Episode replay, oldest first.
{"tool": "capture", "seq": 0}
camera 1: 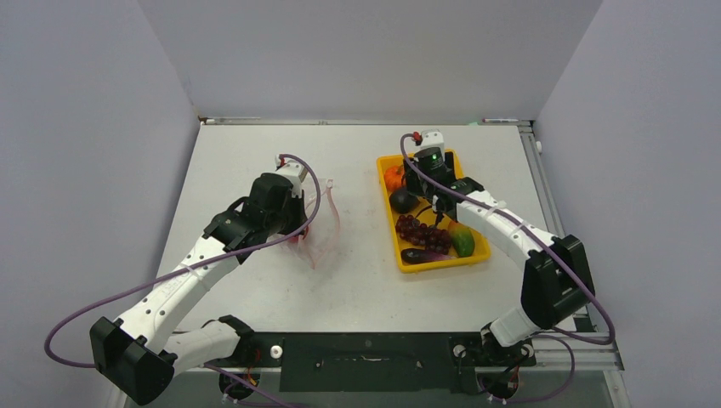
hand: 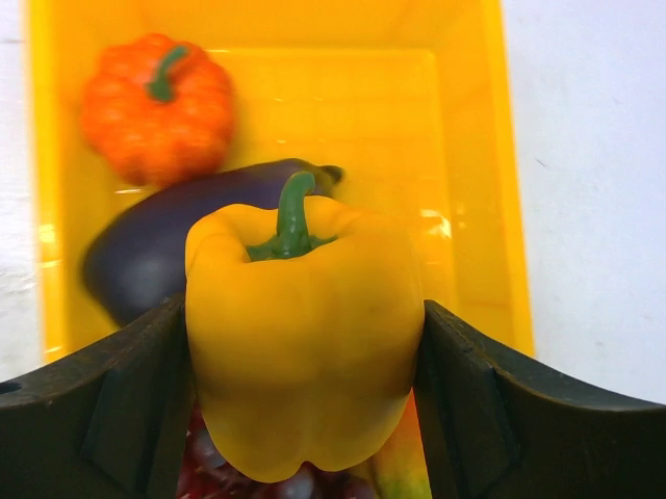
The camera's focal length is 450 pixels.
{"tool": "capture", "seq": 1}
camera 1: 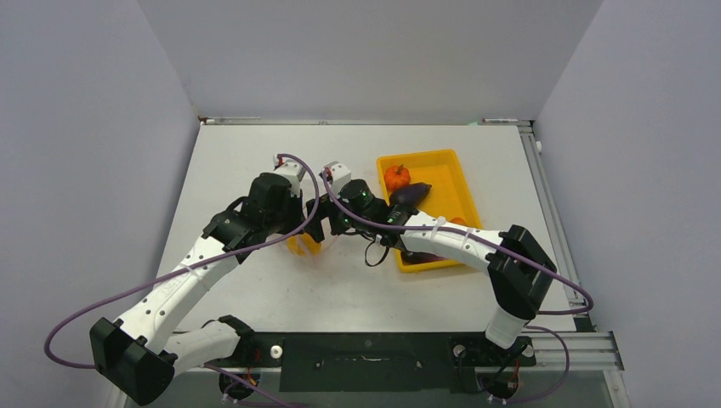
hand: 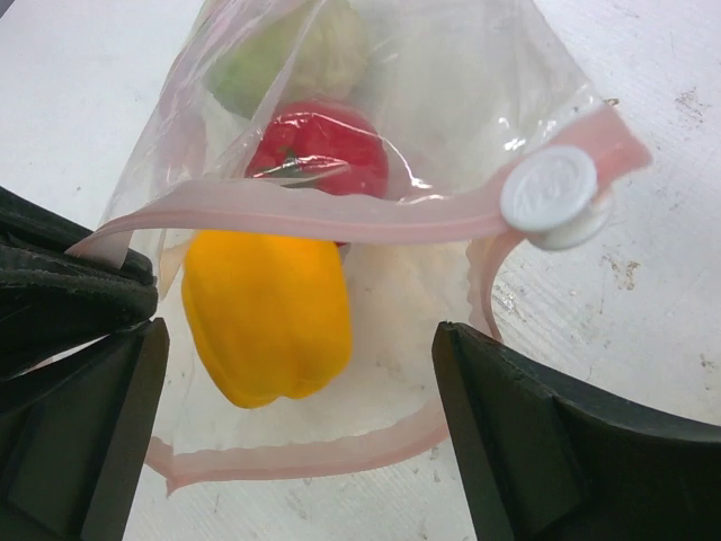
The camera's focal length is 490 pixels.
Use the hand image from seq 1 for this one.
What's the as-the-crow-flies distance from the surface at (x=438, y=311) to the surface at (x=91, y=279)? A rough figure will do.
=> ~21 cm
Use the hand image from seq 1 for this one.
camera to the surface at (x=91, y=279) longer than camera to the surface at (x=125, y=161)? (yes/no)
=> No
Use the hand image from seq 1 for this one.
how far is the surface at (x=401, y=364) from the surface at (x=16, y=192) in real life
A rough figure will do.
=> ~34 cm
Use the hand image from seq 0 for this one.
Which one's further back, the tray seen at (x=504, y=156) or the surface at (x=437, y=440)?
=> The tray seen at (x=504, y=156)
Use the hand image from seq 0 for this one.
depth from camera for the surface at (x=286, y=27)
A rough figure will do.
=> ~27 cm
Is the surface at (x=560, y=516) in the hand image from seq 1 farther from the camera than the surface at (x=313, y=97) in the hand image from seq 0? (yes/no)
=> No
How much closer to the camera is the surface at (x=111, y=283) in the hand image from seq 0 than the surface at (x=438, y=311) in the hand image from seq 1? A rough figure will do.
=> 9 cm
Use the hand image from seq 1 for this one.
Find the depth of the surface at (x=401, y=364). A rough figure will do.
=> ~29 cm
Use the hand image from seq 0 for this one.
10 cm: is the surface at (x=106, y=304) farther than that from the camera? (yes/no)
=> Yes
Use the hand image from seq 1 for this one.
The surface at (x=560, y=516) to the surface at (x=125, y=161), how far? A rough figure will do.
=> ~37 cm
